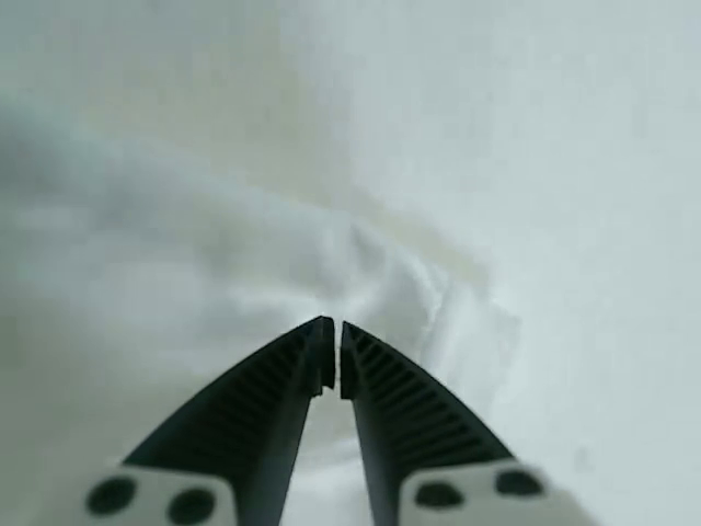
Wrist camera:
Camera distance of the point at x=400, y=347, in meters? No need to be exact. about 0.15 meters
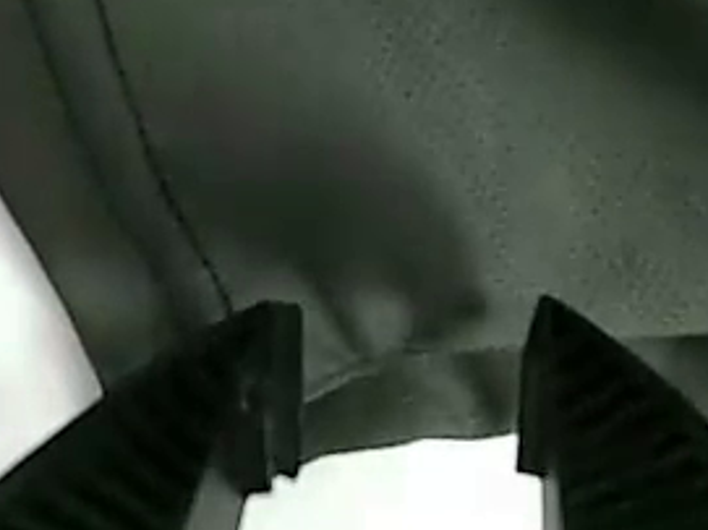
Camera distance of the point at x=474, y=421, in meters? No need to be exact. about 0.16 meters
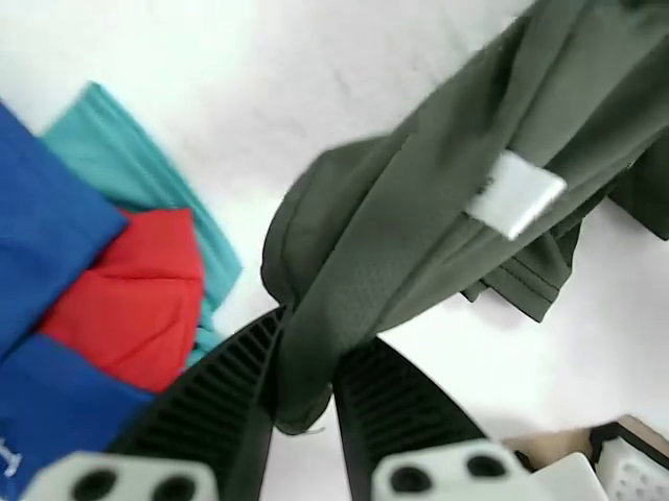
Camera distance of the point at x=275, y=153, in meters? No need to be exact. about 0.24 meters
